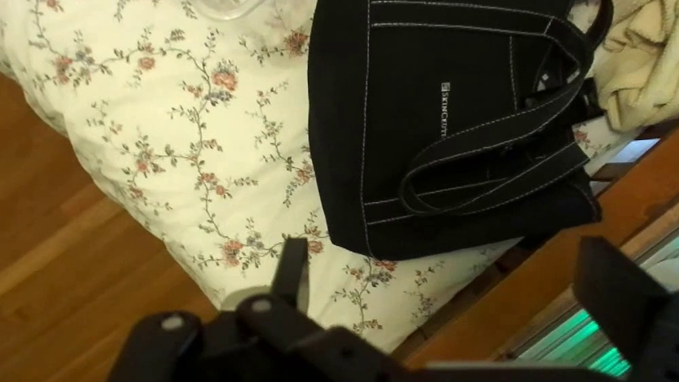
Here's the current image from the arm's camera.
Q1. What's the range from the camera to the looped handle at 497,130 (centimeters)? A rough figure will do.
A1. 57 centimetres

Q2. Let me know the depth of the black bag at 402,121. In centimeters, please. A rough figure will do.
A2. 56 centimetres

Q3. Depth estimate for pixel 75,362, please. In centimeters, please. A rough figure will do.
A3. 159 centimetres

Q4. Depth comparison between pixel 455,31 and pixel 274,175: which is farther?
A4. pixel 274,175

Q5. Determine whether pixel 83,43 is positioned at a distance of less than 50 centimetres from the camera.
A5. no

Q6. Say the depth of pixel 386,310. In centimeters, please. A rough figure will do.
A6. 72 centimetres

